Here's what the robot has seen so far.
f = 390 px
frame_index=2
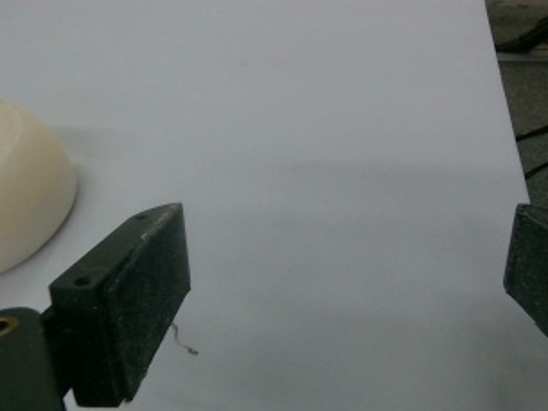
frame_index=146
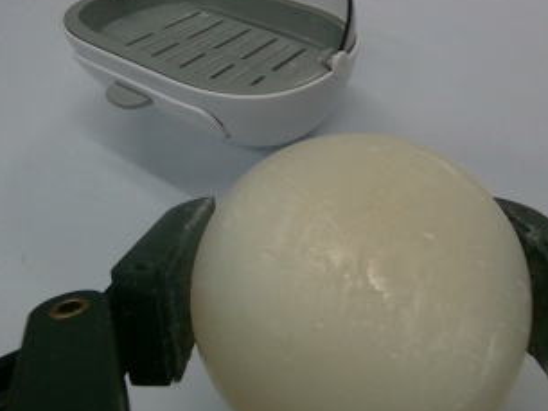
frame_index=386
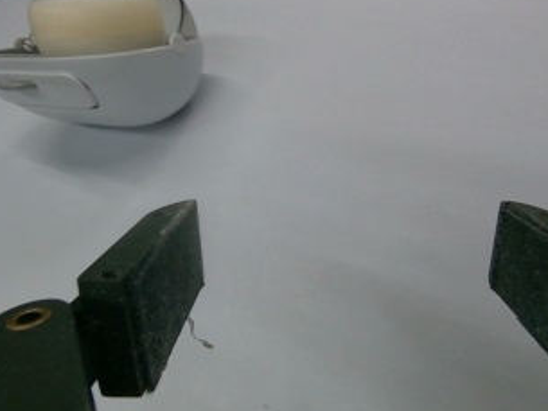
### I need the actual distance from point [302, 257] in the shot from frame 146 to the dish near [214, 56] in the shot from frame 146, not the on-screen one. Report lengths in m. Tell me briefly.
0.138 meters

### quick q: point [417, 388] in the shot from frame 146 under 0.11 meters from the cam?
yes

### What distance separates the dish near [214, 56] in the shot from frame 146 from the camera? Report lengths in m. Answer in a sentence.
That's 0.180 meters.

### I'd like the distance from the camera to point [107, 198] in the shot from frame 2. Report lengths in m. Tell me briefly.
0.159 meters from the camera.

